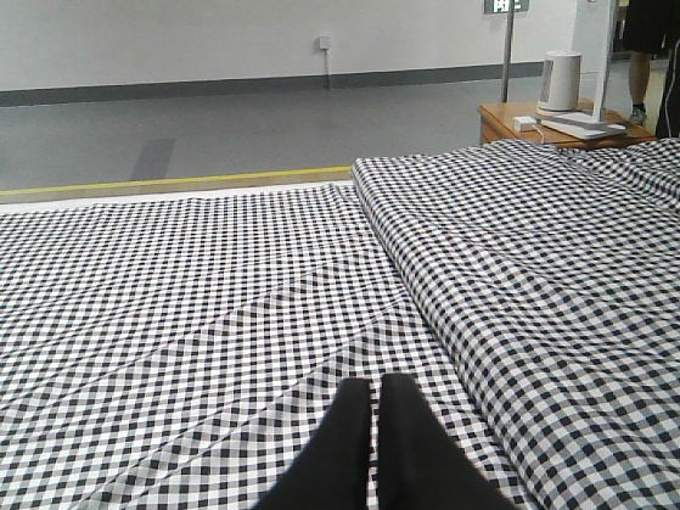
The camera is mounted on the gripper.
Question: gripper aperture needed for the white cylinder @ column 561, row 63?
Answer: around 11 centimeters

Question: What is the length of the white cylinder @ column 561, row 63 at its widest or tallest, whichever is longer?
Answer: around 18 centimeters

